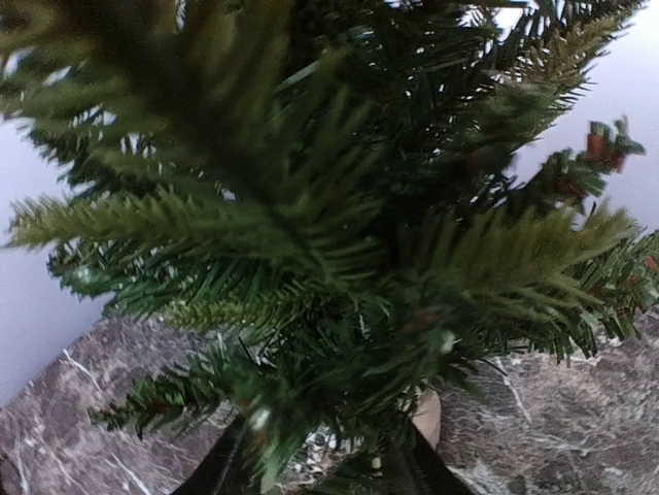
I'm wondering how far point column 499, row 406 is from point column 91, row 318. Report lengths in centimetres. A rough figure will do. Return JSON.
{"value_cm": 63}
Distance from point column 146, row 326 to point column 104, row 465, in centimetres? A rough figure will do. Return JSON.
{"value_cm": 22}
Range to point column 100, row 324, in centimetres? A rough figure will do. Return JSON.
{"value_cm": 49}
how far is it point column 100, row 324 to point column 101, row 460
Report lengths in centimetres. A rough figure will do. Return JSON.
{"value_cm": 26}
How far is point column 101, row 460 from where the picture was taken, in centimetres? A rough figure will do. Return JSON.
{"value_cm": 28}
